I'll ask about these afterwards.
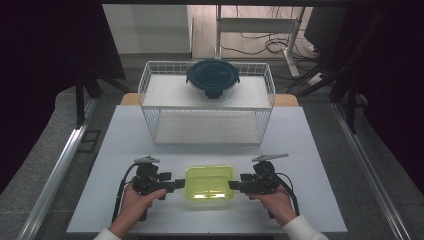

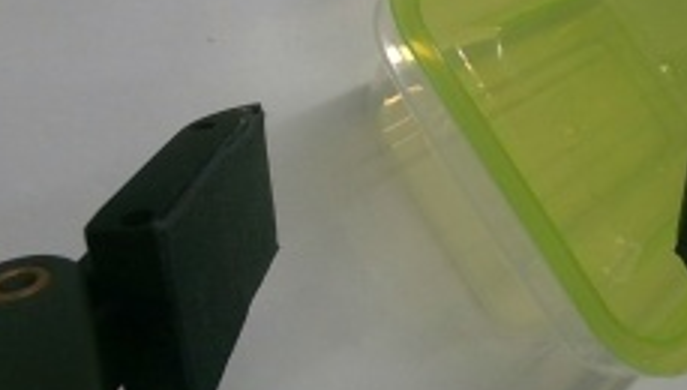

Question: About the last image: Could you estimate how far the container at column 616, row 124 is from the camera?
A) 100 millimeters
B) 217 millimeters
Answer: B

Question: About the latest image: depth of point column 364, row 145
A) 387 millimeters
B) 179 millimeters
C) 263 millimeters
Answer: B

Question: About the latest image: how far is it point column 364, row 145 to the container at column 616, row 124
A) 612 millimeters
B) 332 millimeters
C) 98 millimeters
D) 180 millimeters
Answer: C

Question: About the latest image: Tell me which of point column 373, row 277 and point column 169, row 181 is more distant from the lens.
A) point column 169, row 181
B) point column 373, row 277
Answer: B

